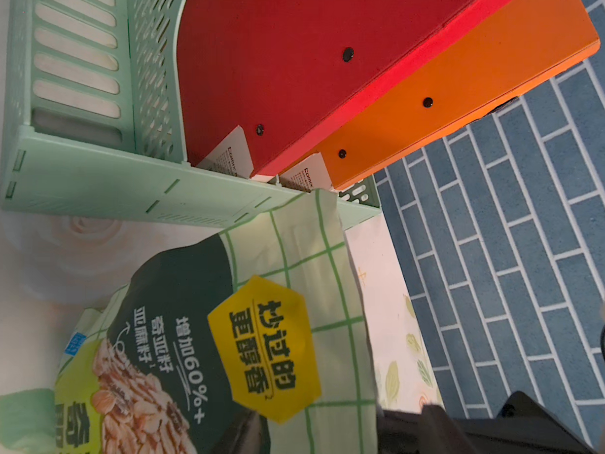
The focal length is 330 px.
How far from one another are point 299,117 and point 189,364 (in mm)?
164

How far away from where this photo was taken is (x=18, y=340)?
0.228 meters

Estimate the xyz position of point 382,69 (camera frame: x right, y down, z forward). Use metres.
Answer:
(0.047, -0.085, 0.187)

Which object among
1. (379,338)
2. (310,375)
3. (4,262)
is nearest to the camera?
(310,375)

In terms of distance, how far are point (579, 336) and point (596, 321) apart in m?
0.031

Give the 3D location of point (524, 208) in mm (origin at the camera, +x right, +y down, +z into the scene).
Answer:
(344, -25, 475)

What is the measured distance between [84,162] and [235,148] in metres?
0.105

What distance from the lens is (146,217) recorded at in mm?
292

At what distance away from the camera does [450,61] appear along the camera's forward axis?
10.23 inches

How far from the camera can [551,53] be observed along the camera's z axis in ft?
0.723

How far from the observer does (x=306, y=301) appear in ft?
0.327

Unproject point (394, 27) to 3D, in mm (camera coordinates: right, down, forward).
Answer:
(52, -105, 181)

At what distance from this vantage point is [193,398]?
0.126 metres

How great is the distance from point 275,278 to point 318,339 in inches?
0.95

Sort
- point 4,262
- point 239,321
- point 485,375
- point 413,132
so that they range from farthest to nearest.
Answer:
point 485,375 > point 413,132 > point 4,262 > point 239,321

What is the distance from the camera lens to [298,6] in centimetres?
23.2

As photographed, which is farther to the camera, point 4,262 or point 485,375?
point 485,375

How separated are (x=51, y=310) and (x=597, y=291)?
0.604 meters

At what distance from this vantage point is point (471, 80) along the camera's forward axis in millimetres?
253

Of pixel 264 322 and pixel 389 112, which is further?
pixel 389 112

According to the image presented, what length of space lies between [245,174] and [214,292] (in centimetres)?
16.3

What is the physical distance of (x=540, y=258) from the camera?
1.516 feet

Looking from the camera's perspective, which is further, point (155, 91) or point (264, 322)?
point (155, 91)
